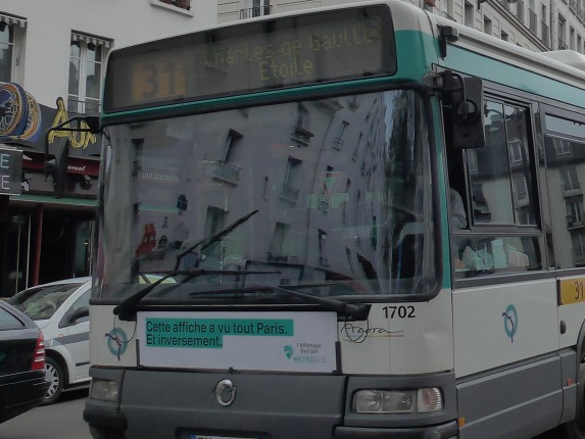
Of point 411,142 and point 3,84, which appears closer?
point 411,142

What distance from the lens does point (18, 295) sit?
44.2ft

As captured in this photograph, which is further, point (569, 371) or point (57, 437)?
point (57, 437)

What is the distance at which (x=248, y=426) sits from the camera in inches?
221

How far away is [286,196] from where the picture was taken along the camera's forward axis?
5.58m

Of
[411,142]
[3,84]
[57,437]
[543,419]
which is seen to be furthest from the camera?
[3,84]

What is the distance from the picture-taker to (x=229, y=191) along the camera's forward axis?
5.81 metres

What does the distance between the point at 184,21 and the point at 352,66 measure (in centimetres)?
1705

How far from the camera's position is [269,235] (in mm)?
5610

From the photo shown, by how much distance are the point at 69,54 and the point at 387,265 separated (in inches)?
601

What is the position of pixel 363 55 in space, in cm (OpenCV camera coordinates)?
(40, -92, 554)

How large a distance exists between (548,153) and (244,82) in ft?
7.41

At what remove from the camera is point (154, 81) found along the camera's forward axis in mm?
6410

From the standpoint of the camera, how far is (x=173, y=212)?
6034mm

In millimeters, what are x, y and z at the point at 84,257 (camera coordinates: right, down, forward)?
(-4042, 722, 20240)

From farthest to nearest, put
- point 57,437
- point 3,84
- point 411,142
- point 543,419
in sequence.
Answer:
point 3,84, point 57,437, point 543,419, point 411,142

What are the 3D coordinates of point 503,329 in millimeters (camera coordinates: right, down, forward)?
(1261, 656, 5949)

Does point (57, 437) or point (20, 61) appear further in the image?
point (20, 61)

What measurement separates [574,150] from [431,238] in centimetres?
241

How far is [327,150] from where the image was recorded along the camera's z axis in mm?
5544

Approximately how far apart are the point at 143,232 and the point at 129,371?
0.82 m

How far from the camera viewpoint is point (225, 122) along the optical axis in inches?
236

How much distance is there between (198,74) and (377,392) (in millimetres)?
2249
